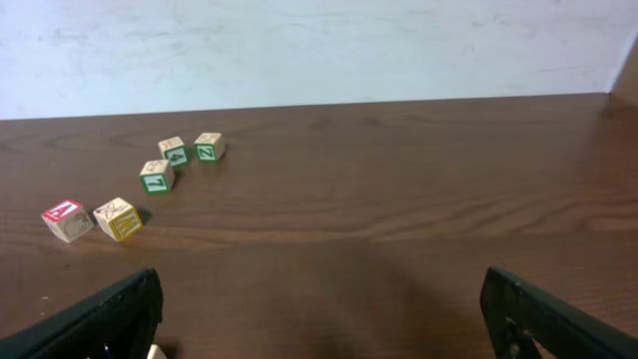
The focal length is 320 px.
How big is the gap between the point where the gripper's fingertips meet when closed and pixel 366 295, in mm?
198

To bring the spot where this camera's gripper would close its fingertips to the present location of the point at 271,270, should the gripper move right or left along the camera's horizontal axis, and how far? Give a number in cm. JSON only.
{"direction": "left", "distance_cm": 4.1}

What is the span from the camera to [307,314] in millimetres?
263

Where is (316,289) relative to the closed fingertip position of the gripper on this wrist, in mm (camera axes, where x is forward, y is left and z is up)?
(188, -1, -63)

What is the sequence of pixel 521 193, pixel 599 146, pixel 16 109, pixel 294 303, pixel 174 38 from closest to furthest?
pixel 294 303
pixel 521 193
pixel 599 146
pixel 174 38
pixel 16 109

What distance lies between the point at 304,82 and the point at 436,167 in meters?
0.288

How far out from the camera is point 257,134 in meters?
0.522

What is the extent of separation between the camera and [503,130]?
50.3 centimetres

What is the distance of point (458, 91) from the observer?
0.602 meters

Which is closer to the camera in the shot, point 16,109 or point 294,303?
point 294,303

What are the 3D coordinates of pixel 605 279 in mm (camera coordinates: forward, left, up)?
(279, -252, -89)

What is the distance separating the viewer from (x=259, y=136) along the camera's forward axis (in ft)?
1.702

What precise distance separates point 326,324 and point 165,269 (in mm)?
162

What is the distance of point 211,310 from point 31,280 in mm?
184

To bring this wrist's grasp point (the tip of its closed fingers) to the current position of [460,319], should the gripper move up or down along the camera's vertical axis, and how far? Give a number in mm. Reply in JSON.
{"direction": "down", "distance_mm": 77}

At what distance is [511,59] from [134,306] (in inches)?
26.51

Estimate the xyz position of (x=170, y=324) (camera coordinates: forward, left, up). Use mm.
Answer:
(260, 118, -119)

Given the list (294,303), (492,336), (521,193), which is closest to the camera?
(492,336)

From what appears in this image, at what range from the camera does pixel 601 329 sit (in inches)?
2.39

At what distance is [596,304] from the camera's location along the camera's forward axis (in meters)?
0.261

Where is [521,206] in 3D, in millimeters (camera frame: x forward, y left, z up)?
(358, -229, -32)

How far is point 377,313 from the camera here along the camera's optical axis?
0.859 ft

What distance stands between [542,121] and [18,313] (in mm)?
704

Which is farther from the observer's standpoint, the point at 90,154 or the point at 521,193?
the point at 90,154

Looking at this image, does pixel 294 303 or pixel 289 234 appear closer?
pixel 294 303

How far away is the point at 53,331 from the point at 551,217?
414 mm

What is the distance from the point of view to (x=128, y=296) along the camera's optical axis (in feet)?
0.261
